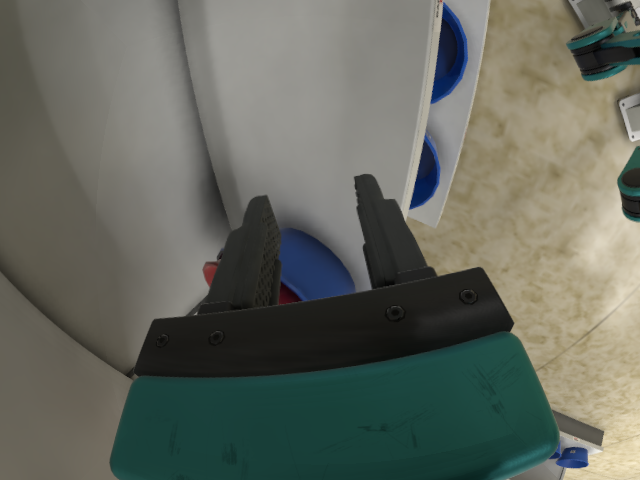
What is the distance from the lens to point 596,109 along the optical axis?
0.424m

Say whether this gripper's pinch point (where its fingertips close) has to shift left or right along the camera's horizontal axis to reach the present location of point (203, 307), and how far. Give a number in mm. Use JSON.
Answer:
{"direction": "left", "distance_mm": 35}

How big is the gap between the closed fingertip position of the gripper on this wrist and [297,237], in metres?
0.270

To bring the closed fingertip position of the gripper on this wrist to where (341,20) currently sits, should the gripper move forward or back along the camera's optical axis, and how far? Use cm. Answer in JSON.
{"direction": "forward", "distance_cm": 4.5}

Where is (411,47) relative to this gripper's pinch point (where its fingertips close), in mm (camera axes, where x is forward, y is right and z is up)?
(31, 75, 136)

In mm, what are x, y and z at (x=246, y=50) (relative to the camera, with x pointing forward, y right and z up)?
(275, -86, 221)

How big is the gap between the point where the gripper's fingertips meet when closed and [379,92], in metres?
0.147

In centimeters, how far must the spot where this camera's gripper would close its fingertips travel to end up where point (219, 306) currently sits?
8.3

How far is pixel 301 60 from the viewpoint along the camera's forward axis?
248 mm

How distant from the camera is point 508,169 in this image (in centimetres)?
70.1

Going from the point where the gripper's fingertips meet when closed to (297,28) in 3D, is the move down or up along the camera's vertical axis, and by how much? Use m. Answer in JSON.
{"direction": "up", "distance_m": 0.188}

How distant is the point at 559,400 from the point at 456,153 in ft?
5.342

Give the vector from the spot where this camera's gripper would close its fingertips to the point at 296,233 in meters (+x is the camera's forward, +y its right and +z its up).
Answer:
(0.277, -0.033, -0.008)

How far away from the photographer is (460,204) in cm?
88.2

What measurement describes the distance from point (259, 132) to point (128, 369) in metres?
0.563

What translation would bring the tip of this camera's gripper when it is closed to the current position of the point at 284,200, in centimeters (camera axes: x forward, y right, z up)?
(26.3, -5.0, 4.1)

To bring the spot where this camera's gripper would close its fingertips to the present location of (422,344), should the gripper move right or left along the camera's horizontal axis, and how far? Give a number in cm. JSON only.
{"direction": "right", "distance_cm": 2.3}

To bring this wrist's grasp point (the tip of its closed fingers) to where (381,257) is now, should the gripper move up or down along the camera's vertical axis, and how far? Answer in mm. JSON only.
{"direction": "down", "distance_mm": 23}

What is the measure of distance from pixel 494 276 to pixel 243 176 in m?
0.980

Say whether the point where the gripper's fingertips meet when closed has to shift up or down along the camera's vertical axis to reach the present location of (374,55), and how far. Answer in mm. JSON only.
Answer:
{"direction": "up", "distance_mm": 140}
